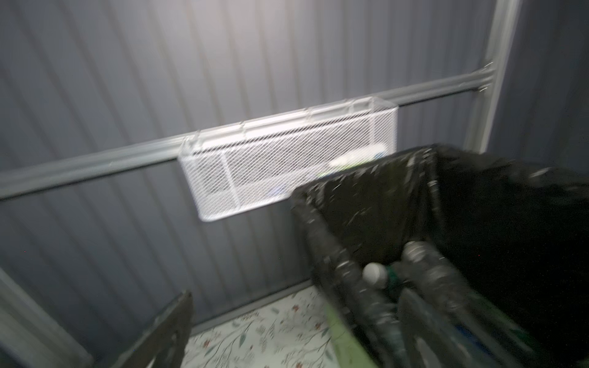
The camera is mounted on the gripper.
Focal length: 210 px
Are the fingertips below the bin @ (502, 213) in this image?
yes
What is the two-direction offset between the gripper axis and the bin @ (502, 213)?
right by 12.1 inches and down by 3.4 inches
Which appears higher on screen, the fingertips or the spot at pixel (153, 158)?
the spot at pixel (153, 158)
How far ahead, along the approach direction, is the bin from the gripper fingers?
7.4 inches
